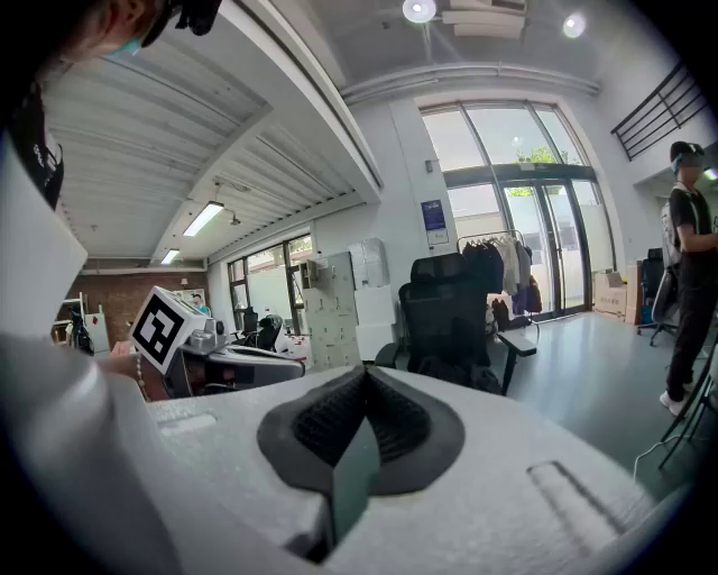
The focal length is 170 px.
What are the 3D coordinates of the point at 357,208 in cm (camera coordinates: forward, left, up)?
(273.5, 8.8, 123.1)

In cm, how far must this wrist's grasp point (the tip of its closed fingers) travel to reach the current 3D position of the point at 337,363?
267.1

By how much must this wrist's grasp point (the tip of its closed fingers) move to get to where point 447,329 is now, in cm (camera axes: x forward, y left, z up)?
(80.7, -50.0, -22.9)

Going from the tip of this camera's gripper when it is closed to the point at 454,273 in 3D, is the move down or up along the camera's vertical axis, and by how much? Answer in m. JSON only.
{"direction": "up", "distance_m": 0.099}

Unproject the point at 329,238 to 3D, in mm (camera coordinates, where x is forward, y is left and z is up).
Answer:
(2929, 589, 755)

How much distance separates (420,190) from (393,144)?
41.50 inches

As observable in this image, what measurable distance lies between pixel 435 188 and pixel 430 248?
0.958 metres

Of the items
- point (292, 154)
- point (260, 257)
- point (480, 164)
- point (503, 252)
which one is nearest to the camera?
point (292, 154)

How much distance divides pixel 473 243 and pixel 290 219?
3242 millimetres

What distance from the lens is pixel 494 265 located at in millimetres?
1917

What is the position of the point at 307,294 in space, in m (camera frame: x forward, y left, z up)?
(2.605, 0.862, -0.214)

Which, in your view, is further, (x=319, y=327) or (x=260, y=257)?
(x=260, y=257)

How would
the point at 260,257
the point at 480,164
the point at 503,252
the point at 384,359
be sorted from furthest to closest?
1. the point at 260,257
2. the point at 480,164
3. the point at 503,252
4. the point at 384,359

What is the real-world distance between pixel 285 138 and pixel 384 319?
2.342 metres

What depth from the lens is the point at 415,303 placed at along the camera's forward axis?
3.341ft

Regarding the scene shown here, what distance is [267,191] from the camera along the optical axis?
212.0 cm

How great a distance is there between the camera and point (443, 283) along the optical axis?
97.6 cm

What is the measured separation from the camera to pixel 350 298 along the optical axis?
2.357 metres

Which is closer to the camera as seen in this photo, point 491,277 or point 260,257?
point 491,277

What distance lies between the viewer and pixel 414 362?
0.959 metres

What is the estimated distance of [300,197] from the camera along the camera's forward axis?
2.512 metres

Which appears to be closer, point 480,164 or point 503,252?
point 503,252

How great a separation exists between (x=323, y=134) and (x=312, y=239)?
79.48 inches

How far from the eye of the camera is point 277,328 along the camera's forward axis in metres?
2.241

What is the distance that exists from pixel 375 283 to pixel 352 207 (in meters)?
1.428

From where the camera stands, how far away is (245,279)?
13.661ft

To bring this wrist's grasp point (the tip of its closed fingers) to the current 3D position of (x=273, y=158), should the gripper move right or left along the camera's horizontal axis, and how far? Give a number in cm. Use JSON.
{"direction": "left", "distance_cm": 100.4}
